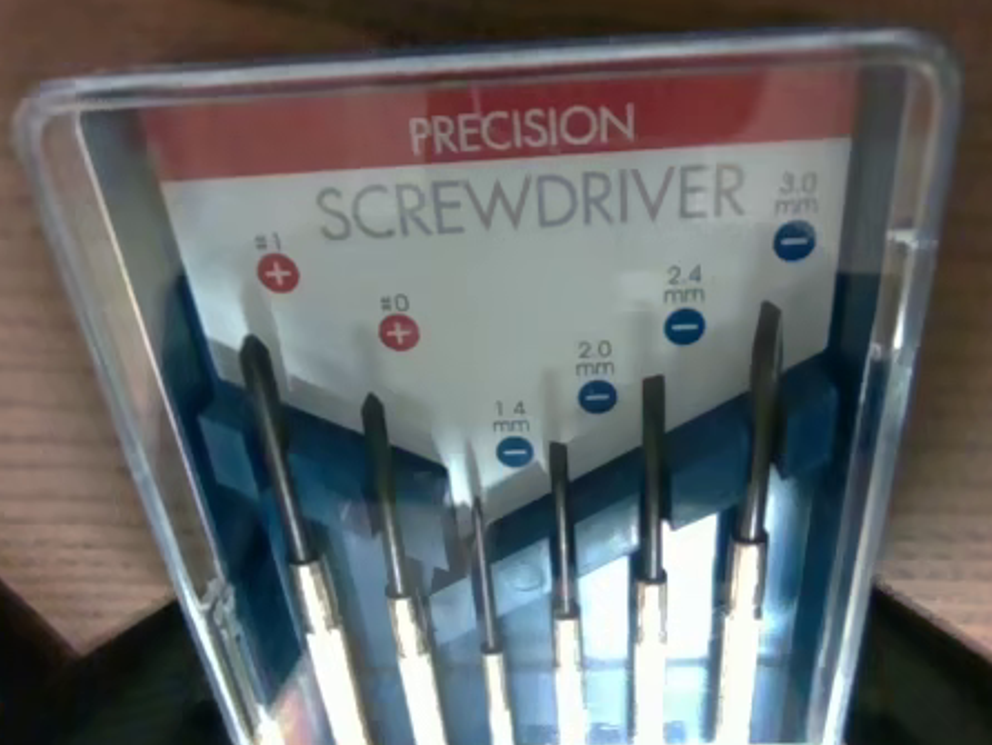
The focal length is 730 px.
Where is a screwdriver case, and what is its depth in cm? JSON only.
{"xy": [485, 281], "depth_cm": 7.0}
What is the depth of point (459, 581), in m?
0.082
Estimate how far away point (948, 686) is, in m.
0.066
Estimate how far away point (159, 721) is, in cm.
7.1
